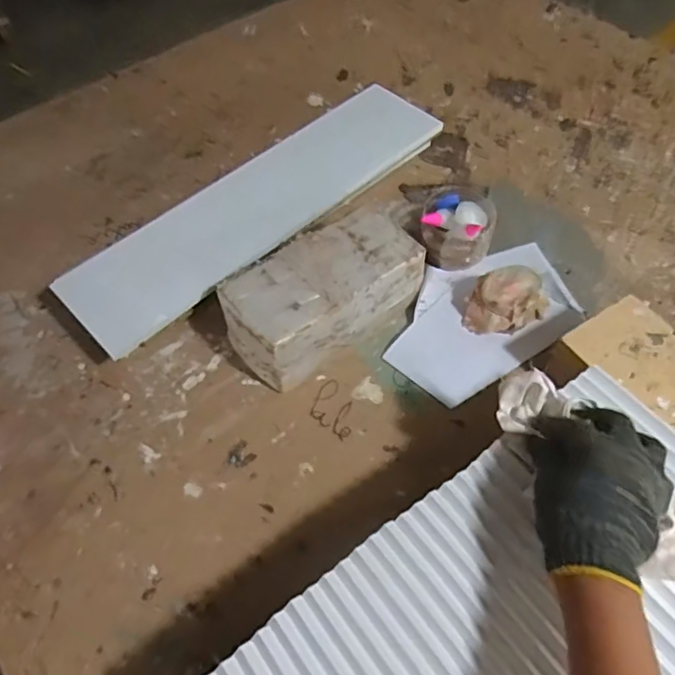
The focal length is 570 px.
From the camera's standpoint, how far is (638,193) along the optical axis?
801 mm

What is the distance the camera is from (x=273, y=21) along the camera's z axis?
1042mm

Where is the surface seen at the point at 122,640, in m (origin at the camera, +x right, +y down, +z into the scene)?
(-0.195, 0.275, 0.519)

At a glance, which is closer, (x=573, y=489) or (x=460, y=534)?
(x=573, y=489)

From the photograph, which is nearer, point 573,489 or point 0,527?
point 573,489

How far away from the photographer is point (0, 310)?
72.6cm

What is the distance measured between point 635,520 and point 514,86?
75.7cm

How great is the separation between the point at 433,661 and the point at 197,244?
22.38 inches

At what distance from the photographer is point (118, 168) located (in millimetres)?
874

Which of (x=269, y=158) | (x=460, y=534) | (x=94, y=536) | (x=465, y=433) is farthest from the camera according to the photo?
(x=269, y=158)

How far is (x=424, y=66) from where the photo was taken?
0.982 m

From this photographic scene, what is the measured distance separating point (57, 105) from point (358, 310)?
660mm

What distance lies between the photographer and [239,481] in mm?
600

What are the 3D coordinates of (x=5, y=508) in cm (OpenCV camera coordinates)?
(-33.7, 17.3, 58.0)

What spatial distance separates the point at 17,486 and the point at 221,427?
212mm

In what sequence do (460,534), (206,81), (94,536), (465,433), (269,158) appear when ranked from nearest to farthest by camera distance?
(460,534), (94,536), (465,433), (269,158), (206,81)

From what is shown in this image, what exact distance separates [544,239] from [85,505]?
64.9 centimetres

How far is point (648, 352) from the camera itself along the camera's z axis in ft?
1.945

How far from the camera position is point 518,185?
82.9cm

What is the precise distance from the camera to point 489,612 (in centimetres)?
43.3

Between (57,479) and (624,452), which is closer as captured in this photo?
(624,452)

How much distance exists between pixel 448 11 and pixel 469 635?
1044 mm

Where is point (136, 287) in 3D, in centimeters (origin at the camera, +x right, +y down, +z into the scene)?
(-26.3, -6.6, 74.9)
